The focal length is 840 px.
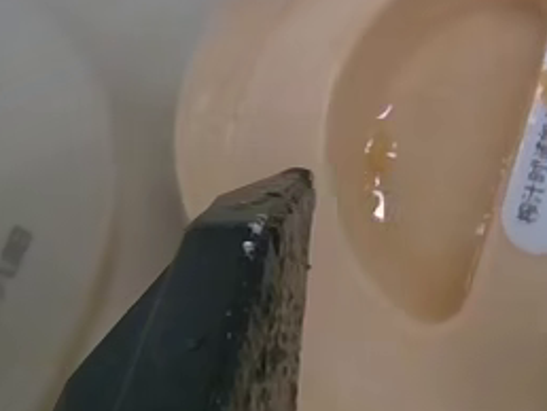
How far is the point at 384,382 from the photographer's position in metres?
0.13

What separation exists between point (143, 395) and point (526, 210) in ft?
0.27

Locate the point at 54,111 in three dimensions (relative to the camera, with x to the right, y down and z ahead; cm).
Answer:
(-3.9, -1.7, 15.8)

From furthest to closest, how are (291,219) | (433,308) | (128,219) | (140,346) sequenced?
(128,219) → (433,308) → (291,219) → (140,346)

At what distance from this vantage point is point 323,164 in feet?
0.48

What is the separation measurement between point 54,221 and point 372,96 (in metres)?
0.06

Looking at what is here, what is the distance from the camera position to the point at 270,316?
0.256 ft

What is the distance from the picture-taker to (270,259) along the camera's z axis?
0.259ft

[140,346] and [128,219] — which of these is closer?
[140,346]

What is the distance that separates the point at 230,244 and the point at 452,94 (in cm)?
8.8

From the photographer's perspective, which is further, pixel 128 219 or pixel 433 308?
pixel 128 219

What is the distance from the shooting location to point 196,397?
6.3 centimetres

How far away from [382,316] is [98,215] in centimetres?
6.0

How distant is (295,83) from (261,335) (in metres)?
0.09

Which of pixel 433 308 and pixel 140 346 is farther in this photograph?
pixel 433 308

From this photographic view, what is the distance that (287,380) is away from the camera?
0.09 meters

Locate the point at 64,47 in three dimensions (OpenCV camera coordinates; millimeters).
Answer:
(-43, -33, 179)

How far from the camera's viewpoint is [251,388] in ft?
0.23

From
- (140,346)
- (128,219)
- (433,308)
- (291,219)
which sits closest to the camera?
(140,346)

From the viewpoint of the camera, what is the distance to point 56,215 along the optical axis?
0.15 m

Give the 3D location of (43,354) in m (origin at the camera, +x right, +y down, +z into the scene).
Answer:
(-0.039, 0.025, 0.154)

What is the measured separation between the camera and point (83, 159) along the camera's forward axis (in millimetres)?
162
